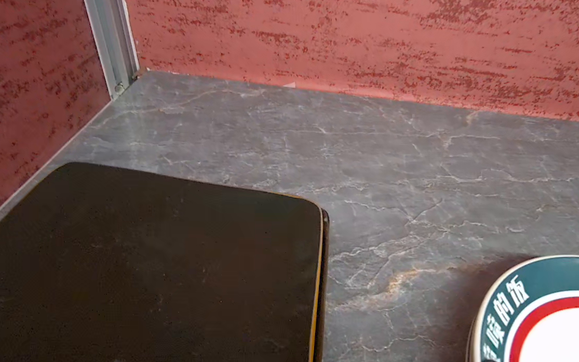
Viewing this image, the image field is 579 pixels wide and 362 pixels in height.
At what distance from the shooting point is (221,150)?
13.92 inches

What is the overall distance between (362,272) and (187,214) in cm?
13.0

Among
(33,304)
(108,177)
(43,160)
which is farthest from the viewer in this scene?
(43,160)

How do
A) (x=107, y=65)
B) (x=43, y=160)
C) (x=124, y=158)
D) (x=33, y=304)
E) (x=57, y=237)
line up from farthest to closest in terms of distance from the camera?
(x=107, y=65)
(x=43, y=160)
(x=124, y=158)
(x=57, y=237)
(x=33, y=304)

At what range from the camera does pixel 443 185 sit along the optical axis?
329mm

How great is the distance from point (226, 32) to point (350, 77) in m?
0.17

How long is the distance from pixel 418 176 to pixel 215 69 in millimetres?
314

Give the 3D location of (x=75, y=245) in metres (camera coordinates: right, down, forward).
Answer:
(-0.133, 0.038, 0.222)

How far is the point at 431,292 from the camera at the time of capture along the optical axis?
0.24 metres

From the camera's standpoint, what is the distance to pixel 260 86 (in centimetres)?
46.0

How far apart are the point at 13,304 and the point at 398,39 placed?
0.44m

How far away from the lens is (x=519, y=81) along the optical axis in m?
0.45

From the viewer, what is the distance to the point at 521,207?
12.29 inches

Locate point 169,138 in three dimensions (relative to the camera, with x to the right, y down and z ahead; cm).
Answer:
(-12.2, -4.0, 36.3)

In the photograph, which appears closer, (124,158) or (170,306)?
(170,306)

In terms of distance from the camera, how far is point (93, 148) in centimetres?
34.4

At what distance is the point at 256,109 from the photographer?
0.42 m

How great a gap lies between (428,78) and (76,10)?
0.44m

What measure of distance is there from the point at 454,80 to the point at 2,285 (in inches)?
19.36

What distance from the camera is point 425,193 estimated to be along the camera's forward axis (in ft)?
1.05

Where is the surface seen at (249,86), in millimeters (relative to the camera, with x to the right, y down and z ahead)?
(-51, -115, 459)

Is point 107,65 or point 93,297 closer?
point 93,297

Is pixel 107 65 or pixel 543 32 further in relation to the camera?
pixel 107 65
